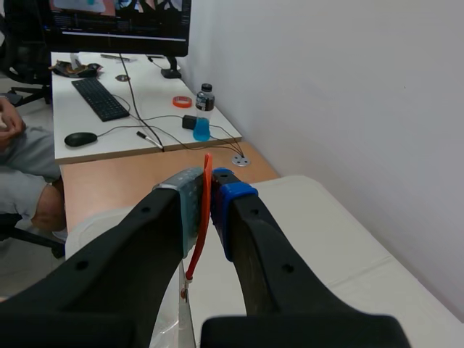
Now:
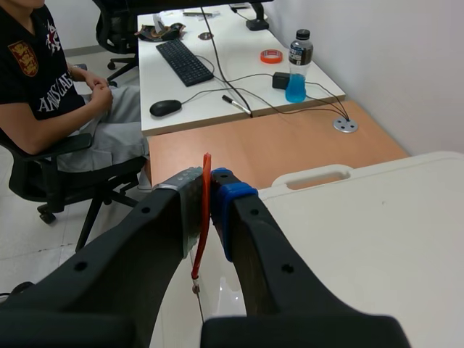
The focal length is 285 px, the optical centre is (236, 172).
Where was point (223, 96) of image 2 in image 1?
[138, 132]
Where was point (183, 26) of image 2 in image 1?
[100, 67]
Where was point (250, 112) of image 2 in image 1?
[162, 146]
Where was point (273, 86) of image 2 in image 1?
[183, 126]
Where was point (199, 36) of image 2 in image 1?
[116, 77]
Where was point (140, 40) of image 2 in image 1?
[54, 74]
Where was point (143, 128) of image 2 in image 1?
[57, 157]
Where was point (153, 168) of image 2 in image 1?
[67, 195]
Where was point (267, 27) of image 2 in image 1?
[180, 76]
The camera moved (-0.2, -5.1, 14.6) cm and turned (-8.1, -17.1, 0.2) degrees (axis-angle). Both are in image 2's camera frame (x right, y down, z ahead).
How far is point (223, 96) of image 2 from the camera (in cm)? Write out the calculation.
Match in image 1: (138, 132)
Lens distortion: small
Without the rotation = (138, 132) rotated by (8.1, 17.1, -0.2) degrees = (225, 93)
Parallax in y = 93 − 96 = -3 px, too small to triangulate
Depth ≈ 97.4 cm
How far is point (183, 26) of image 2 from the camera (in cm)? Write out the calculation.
Match in image 1: (100, 67)
Lens distortion: small
Without the rotation = (100, 67) rotated by (8.1, 17.1, -0.2) degrees = (189, 31)
Parallax in x = 189 − 183 = 6 px, too small to triangulate
Depth ≈ 140.0 cm
